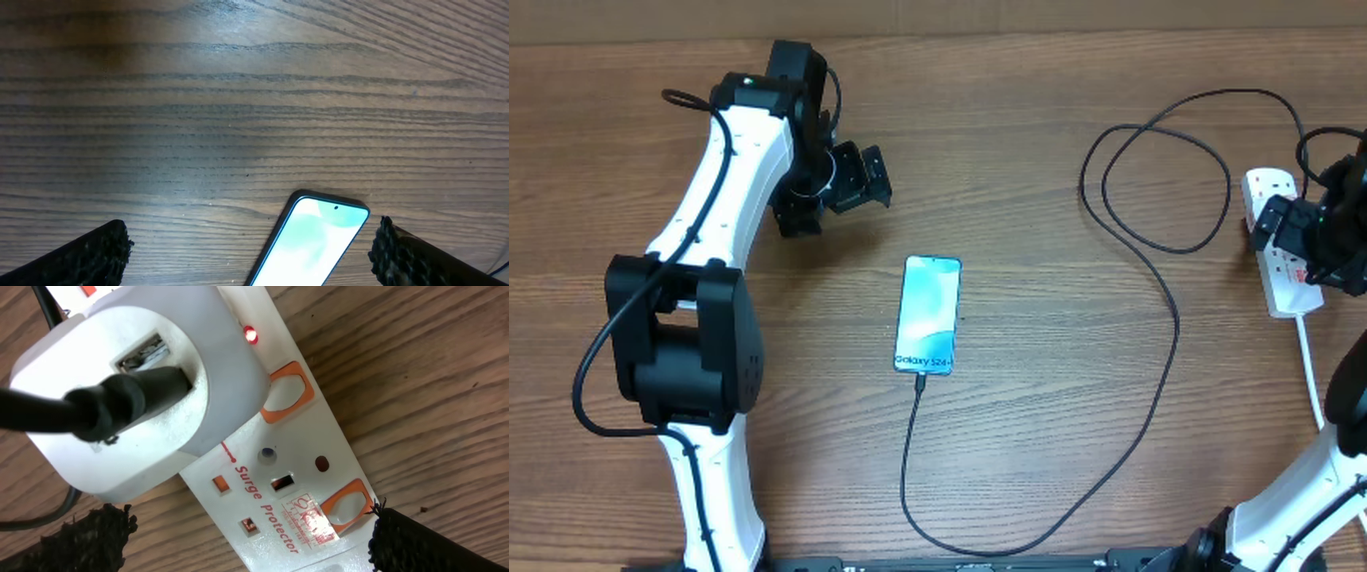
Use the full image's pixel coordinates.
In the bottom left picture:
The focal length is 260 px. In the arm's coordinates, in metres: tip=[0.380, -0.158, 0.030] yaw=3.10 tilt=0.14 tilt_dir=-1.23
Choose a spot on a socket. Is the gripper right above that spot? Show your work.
Socket: at (287, 484)
Going straight down, the gripper lands at: (253, 505)
Gap right in the image: about 0.014 m
Gap up in the image: about 0.011 m
Image right, in the arm's axes = (cos(yaw), sin(yaw)) = (cos(3.10), sin(3.10)) = (-0.999, 0.042)
Image up, in the arm's axes = (-sin(yaw), cos(yaw)) = (-0.042, -0.999)
Move = gap right * image right + gap up * image up = 0.014 * (-0.999, 0.042) + 0.011 * (-0.042, -0.999) = (-0.014, -0.010) m
New position = tip + move = (0.380, -0.158) + (-0.014, -0.010) = (0.366, -0.168) m
Distance to move = sqrt((-0.014)^2 + (-0.010)^2) = 0.017 m
Lined up (within 0.02 m)? 0.017 < 0.02, so yes
